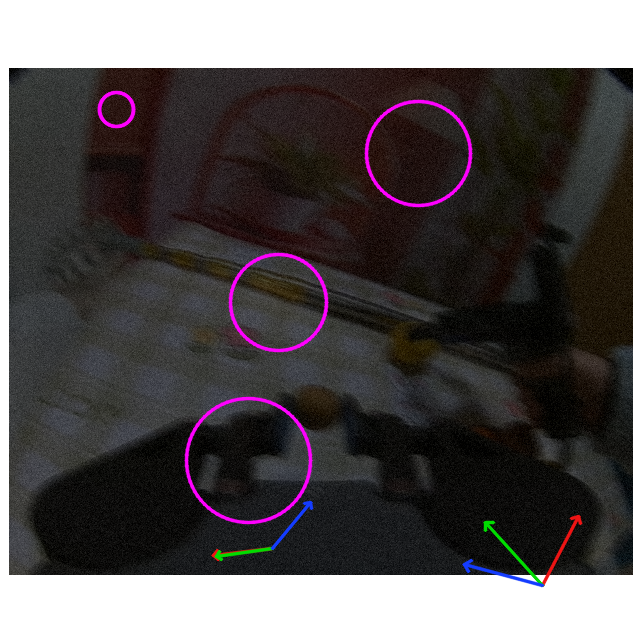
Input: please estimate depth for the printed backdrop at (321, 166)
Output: Its depth is about 54.7 centimeters.
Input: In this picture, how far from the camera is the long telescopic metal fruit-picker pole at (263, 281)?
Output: The long telescopic metal fruit-picker pole at (263, 281) sits about 36.8 centimeters away.
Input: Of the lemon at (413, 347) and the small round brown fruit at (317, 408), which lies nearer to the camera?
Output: Closer: the small round brown fruit
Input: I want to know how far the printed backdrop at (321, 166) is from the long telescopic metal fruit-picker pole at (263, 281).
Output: Around 34.8 centimeters.
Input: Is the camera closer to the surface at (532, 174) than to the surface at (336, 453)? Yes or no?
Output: No
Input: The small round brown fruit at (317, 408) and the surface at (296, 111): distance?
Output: roughly 58.7 centimeters
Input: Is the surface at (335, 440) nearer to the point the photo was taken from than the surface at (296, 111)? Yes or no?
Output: Yes
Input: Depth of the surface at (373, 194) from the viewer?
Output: Close to 59.5 centimeters.
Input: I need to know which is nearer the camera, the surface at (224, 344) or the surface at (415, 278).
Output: The surface at (224, 344) sits closer.
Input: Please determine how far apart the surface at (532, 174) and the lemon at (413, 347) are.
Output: Roughly 67.7 centimeters in a straight line.
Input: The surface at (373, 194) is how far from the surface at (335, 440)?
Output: 55.1 centimeters or so.
